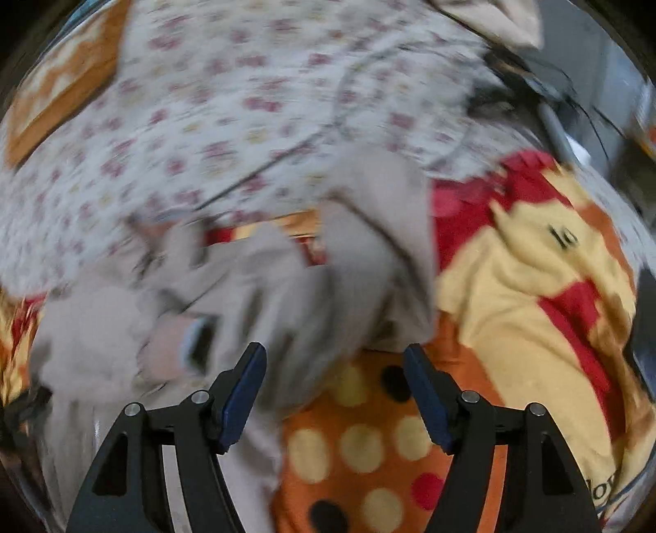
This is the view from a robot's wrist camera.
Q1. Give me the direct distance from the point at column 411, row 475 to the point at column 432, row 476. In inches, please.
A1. Somewhere around 0.7 inches.

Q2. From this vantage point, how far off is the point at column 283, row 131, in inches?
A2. Its depth is about 11.2 inches.

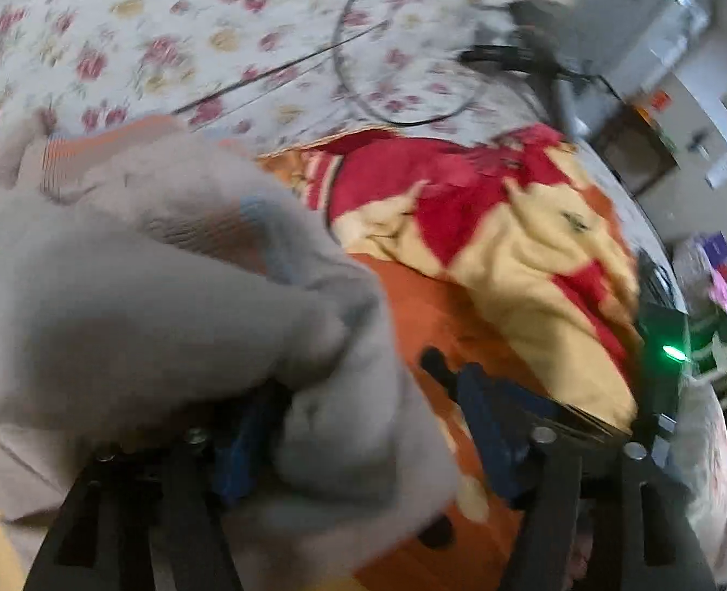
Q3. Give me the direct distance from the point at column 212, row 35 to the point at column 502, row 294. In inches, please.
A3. Somewhere around 13.2 inches.

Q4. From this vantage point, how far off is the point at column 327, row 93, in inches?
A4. Its depth is about 11.5 inches.

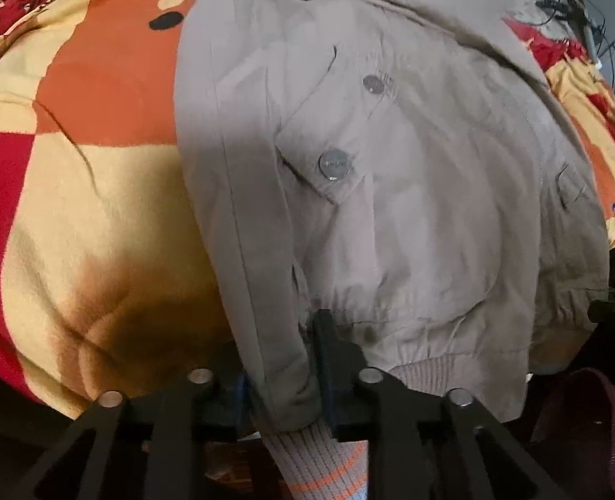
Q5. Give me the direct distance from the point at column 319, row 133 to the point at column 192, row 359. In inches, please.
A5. Somewhere around 4.9 inches.

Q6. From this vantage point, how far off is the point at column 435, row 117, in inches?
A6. Its depth is about 6.6 inches.

